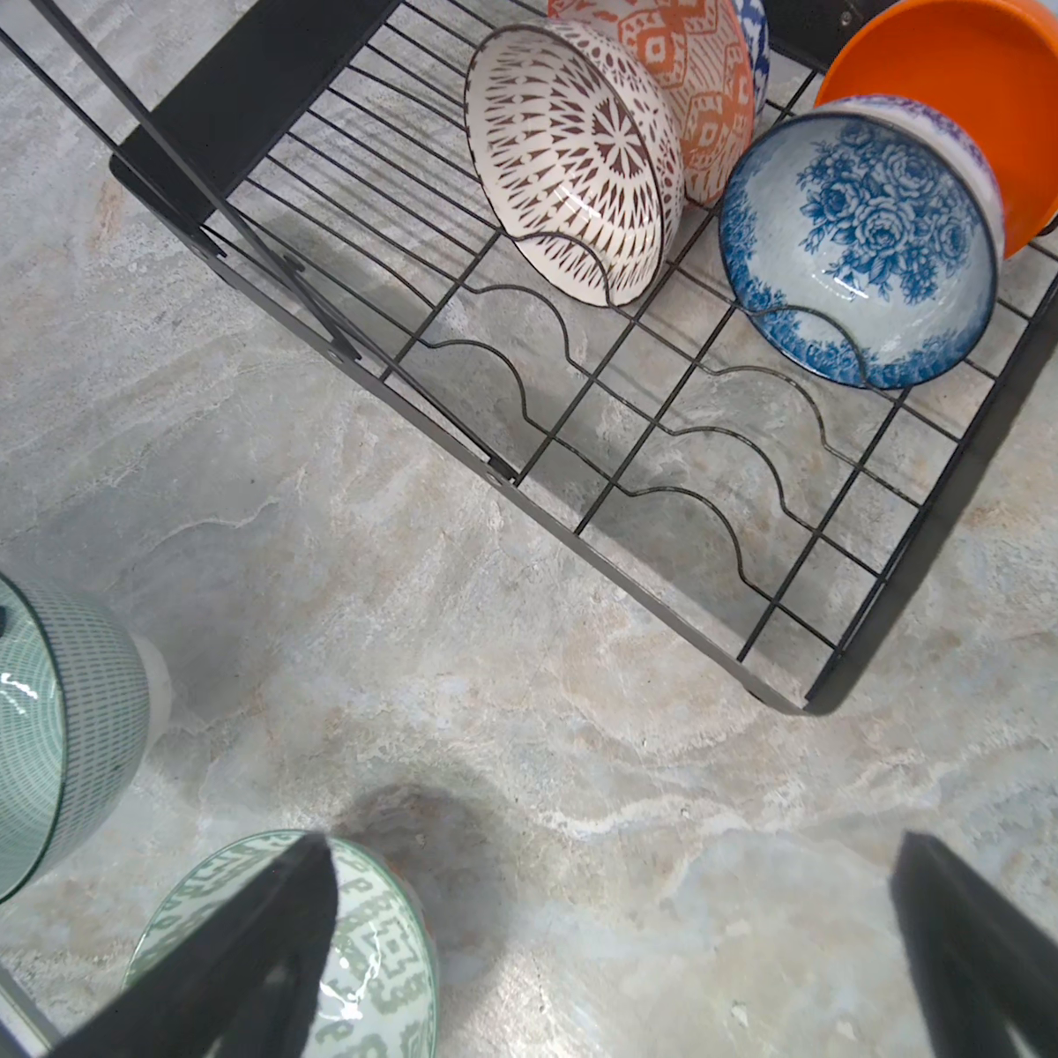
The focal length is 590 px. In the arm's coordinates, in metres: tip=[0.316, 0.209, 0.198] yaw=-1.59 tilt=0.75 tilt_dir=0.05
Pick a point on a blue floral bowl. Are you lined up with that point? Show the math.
Blue floral bowl: at (858, 229)
Spot straight below the gripper: (636, 766)
Error right in the image ≈ 0.108 m
Error up in the image ≈ 0.226 m
Image right, in the arm's axes = (cos(yaw), sin(yaw)) = (cos(-1.59), sin(-1.59)) = (-0.019, -1.000)
Image up, in the arm's axes = (-sin(yaw), cos(yaw)) = (1.000, -0.019)
Move = error right * image right + error up * image up = 0.108 * (-0.019, -1.000) + 0.226 * (1.000, -0.019) = (0.224, -0.112) m
Target = tip + move = (0.316, 0.209) + (0.224, -0.112) = (0.540, 0.097) m
Length of the move = sqrt(0.224^2 + (-0.112)^2) = 0.250 m
Lined up (within 0.02 m)? 0.250 >= 0.02, so no
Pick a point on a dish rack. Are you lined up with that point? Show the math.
Dish rack: at (758, 494)
Spot straight below the gripper: (636, 766)
Error right in the image ≈ 0.062 m
Error up in the image ≈ 0.120 m
Image right, in the arm's axes = (cos(yaw), sin(yaw)) = (cos(-1.59), sin(-1.59)) = (-0.019, -1.000)
Image up, in the arm's axes = (-sin(yaw), cos(yaw)) = (1.000, -0.019)
Move = error right * image right + error up * image up = 0.062 * (-0.019, -1.000) + 0.120 * (1.000, -0.019) = (0.119, -0.064) m
Target = tip + move = (0.316, 0.209) + (0.119, -0.064) = (0.435, 0.145) m
Length of the move = sqrt(0.119^2 + (-0.064)^2) = 0.135 m
Lined up (within 0.02 m)? 0.135 >= 0.02, so no
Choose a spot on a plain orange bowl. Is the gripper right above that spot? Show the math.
Plain orange bowl: at (981, 60)
Spot straight below the gripper: (636, 766)
Error right in the image ≈ 0.143 m
Error up in the image ≈ 0.256 m
Image right, in the arm's axes = (cos(yaw), sin(yaw)) = (cos(-1.59), sin(-1.59)) = (-0.019, -1.000)
Image up, in the arm's axes = (-sin(yaw), cos(yaw)) = (1.000, -0.019)
Move = error right * image right + error up * image up = 0.143 * (-0.019, -1.000) + 0.256 * (1.000, -0.019) = (0.253, -0.148) m
Target = tip + move = (0.316, 0.209) + (0.253, -0.148) = (0.569, 0.061) m
Length of the move = sqrt(0.253^2 + (-0.148)^2) = 0.293 m
Lined up (within 0.02 m)? 0.293 >= 0.02, so no
